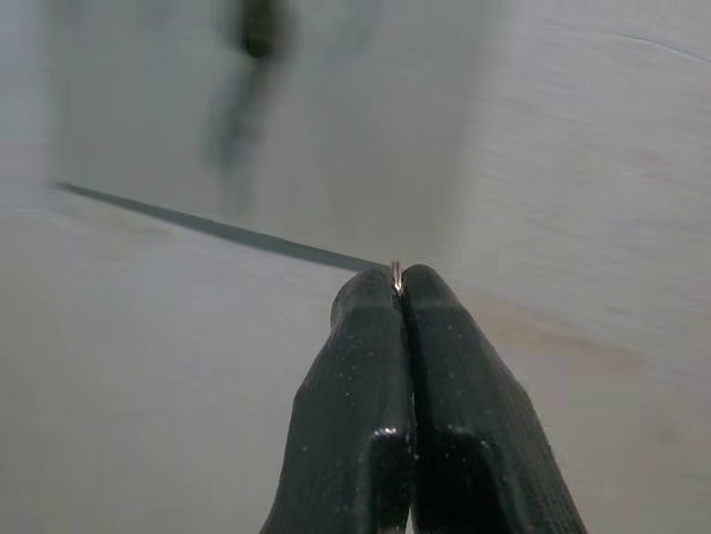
Q: What's the spatial distance between the surface at (154, 31) and the surface at (473, 38)?
A: 18.8 centimeters
Q: What is the distance between the camera and the surface at (426, 383)?
A: 6.4 centimeters
Q: Is the surface at (153, 251) nearer to the camera than the surface at (383, 225), or the other way round?
A: The surface at (383, 225)
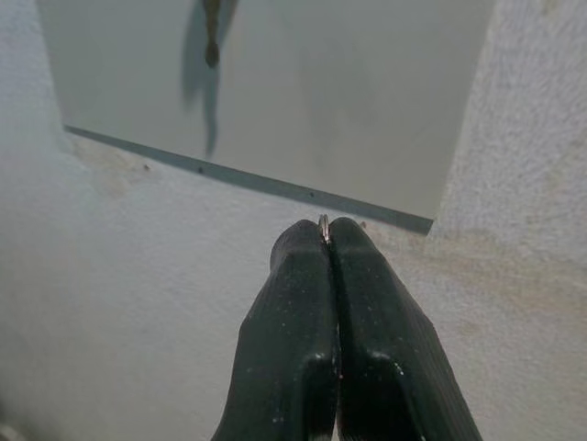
Q: What's the spatial distance between the surface at (242, 122) and the surface at (293, 41)?
A: 5.5 centimeters
Q: What is the distance between the camera and the surface at (491, 87)?
A: 15.9 centimeters
Q: Is the surface at (334, 60) nearer to the camera than the surface at (550, 417), or the other way round?
A: The surface at (334, 60)
